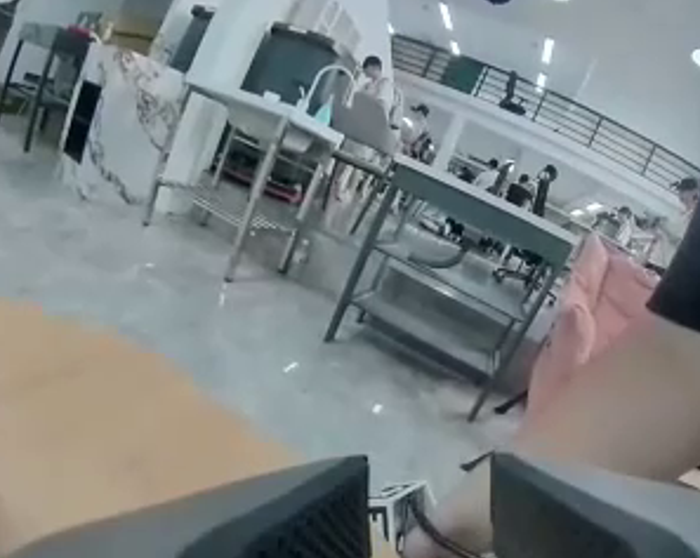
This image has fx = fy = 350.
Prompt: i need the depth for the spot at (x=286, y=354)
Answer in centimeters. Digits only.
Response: 123.9

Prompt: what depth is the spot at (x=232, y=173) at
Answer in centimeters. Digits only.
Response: 208.5

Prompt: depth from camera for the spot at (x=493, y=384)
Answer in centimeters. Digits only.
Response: 121.7

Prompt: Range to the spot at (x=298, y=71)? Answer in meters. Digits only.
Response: 1.915

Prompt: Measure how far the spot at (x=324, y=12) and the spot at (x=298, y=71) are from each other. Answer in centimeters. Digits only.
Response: 161.8

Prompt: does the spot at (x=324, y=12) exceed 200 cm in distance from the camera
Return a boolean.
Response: True

